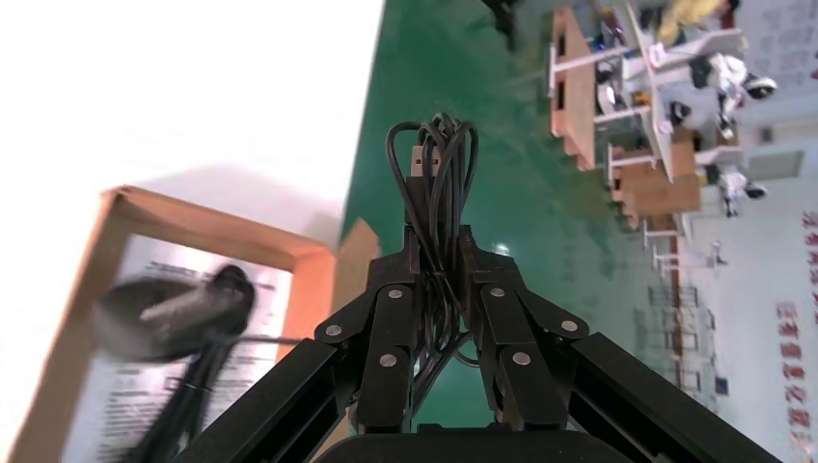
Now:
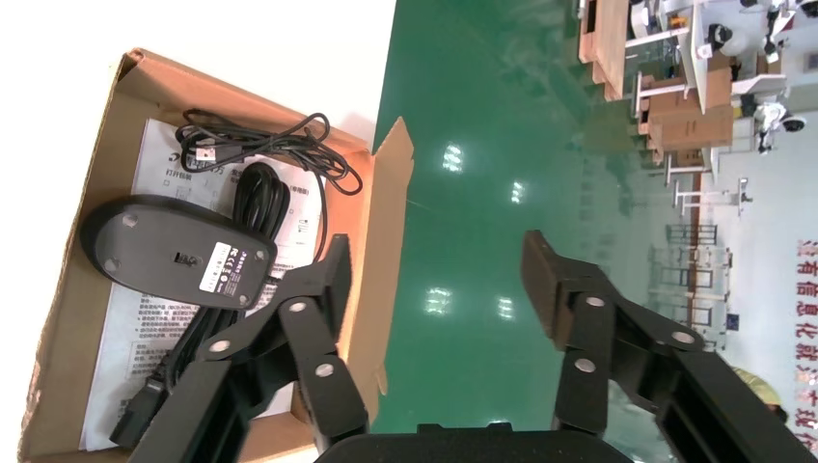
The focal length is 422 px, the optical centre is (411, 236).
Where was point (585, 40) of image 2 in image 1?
[556, 116]
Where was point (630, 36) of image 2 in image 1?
[598, 112]
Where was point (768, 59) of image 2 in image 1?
[723, 134]
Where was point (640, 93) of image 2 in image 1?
[612, 162]
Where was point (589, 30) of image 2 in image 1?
[559, 107]
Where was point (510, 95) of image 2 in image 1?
[488, 168]
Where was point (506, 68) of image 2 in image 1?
[483, 143]
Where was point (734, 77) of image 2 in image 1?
[697, 149]
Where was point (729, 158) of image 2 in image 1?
[700, 223]
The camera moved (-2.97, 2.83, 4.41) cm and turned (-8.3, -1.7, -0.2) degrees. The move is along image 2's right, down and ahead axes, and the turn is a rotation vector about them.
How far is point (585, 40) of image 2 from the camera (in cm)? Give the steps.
Same point in image 1: (556, 116)
Lens distortion: small
With the camera's turn undone = (556, 116) rotated by (8.3, 1.7, 0.2) degrees = (579, 45)
Shift in x = 579 − 585 = -6 px, too small to triangulate
Depth ≈ 298.6 cm
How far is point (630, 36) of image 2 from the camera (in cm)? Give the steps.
Same point in image 1: (598, 112)
Lens distortion: small
With the camera's turn undone = (598, 112) rotated by (8.3, 1.7, 0.2) degrees = (625, 40)
Shift in x = 625 − 630 = -5 px, too small to triangulate
Depth ≈ 394.1 cm
